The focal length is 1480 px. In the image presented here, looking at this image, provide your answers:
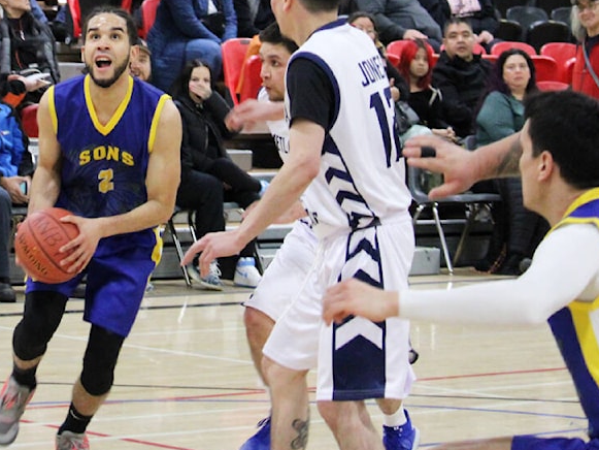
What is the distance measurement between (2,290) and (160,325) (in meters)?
1.35

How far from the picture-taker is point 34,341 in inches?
211

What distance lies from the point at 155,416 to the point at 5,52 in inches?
199

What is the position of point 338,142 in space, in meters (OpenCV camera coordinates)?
(0.12, -0.24, 4.38)

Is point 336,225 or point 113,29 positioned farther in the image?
point 113,29

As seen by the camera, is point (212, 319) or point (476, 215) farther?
point (476, 215)

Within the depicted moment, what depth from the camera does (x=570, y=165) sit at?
130 inches

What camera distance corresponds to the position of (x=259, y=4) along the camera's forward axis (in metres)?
12.6

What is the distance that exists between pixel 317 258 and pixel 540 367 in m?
3.47

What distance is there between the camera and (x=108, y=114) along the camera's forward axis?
5470 millimetres

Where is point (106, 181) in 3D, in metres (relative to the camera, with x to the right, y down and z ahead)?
(-0.71, -0.16, 5.49)

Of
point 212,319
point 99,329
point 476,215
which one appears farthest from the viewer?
point 476,215

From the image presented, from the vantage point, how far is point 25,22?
11.2 meters

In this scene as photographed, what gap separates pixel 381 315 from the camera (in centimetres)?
308

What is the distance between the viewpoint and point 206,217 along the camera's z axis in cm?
1067

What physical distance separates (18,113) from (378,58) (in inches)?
265

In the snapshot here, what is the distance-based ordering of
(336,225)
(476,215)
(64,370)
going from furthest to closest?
(476,215) > (64,370) > (336,225)

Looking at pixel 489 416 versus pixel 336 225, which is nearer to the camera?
pixel 336 225

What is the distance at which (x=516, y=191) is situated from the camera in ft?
38.4

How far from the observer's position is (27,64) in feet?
36.4

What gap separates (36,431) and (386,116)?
2.48 m

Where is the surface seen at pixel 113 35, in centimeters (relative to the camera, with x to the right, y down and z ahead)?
(-68, -69, 543)

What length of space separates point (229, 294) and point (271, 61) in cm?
495
